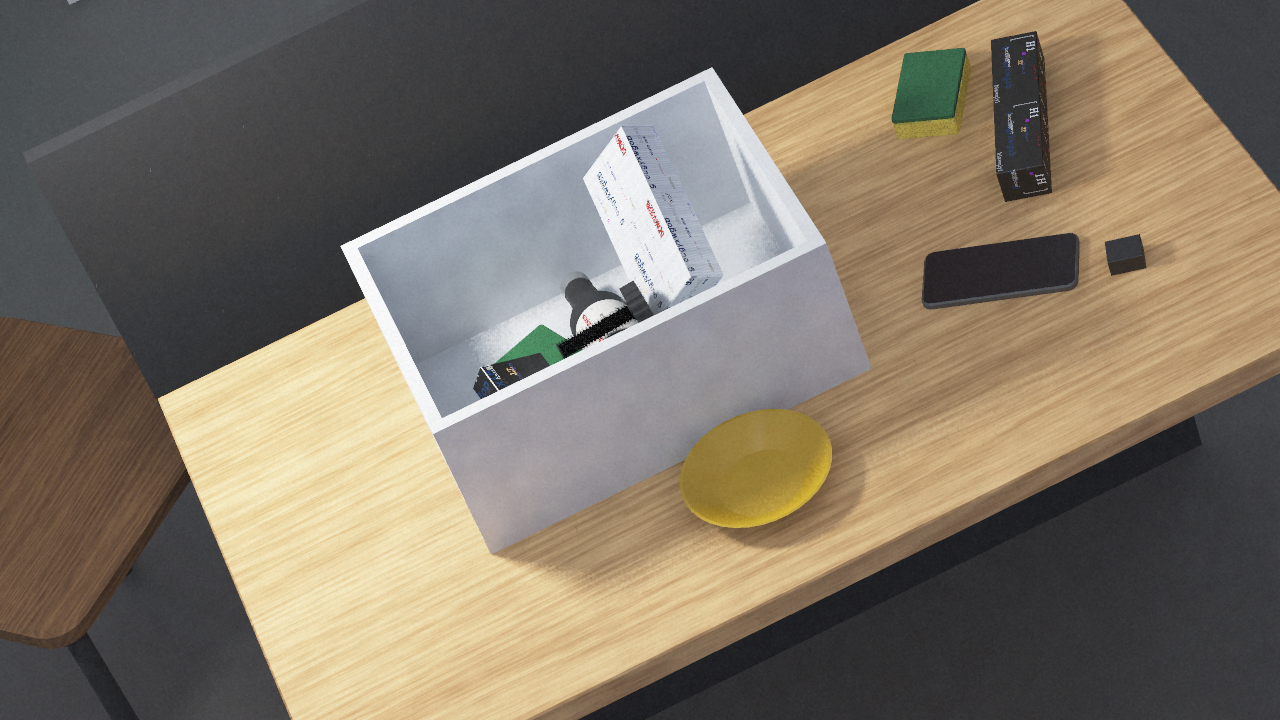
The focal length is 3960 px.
**Question:** How far from the camera would you say the block at <1125, 254> is? Roughly is fine.
**Answer:** 3.7 metres.

**Question:** Distance of the plate at <755, 468> from the lens? Roughly is fine.
**Answer:** 3.7 metres.

**Question:** So how far away from us is the sponge at <931, 93> in this picture? Roughly is fine.
**Answer:** 3.9 metres.

**Question:** Give the range difference of the spot at pixel <698, 688> relative to the spot at pixel <468, 395>. Roughly is fine.
**Answer:** 0.8 metres.

